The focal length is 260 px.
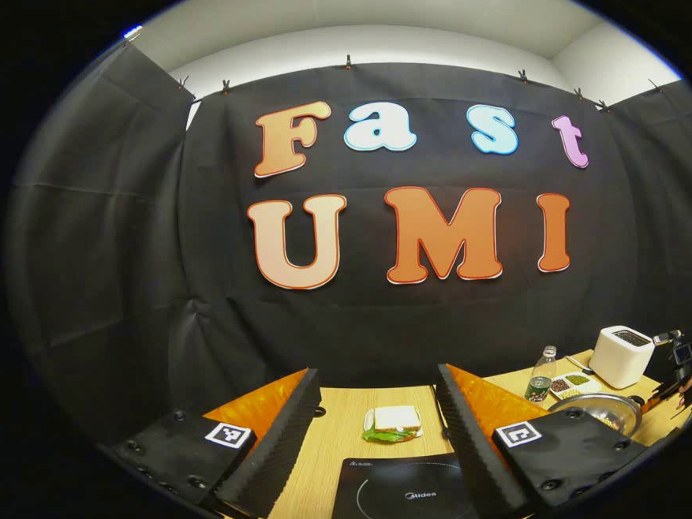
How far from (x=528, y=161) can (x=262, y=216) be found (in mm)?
804

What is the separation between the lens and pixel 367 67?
64.1cm

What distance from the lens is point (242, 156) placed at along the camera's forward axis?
0.67 metres

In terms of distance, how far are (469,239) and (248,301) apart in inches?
25.37

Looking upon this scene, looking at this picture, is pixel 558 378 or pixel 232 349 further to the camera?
pixel 232 349

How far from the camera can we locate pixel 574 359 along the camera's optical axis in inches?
19.99

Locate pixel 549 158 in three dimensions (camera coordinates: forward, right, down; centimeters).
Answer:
(54.8, 63.9, -37.0)

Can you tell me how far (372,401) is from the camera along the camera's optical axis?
0.55 metres

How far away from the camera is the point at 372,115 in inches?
24.65

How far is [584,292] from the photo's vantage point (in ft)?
1.81

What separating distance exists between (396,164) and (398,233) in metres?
0.21

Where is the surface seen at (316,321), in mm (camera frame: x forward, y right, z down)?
(660, -83, 189)

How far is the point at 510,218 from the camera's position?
0.57 m

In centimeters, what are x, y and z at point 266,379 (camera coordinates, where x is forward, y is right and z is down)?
(73.0, -27.8, 45.4)

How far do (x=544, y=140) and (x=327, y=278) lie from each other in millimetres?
861

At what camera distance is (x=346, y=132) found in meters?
0.63

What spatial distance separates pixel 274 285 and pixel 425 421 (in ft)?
1.80

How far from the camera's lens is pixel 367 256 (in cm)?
62.9

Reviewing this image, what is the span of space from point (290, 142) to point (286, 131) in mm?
53

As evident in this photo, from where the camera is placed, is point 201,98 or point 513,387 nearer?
point 513,387
